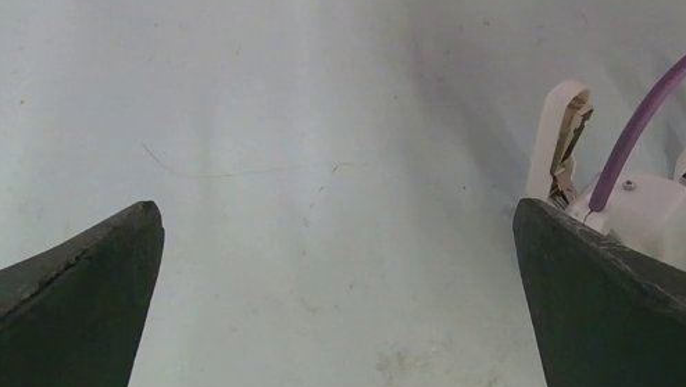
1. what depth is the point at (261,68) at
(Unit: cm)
46.9 cm or so.
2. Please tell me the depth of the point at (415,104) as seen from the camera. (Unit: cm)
Maybe 48.1 cm.
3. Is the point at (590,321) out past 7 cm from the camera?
yes
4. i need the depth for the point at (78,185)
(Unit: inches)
Estimated at 16.0 in.
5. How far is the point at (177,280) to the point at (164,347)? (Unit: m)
approx 0.041 m
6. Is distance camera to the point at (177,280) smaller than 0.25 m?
no
